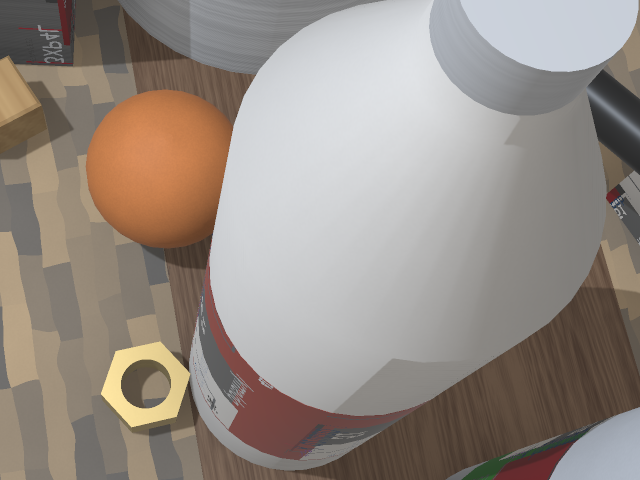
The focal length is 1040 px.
real distance the bottle seen at x=397, y=215 to the nut seen at x=133, y=362 ... 254 millimeters
the nut seen at x=133, y=362 distance from viewpoint ... 428 millimeters
camera-to-ball seen at x=160, y=167 distance ... 405 millimeters
d(point x=192, y=314, the ball seen at x=160, y=167) ... 79 millimeters
distance camera to the bottle seen at x=397, y=215 ... 197 millimeters
lens-to-point x=15, y=302 distance ... 445 millimeters
point x=192, y=314 depth value ... 455 millimeters
